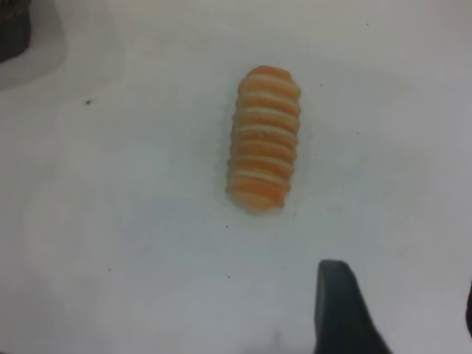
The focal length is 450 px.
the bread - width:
6.2 centimetres.
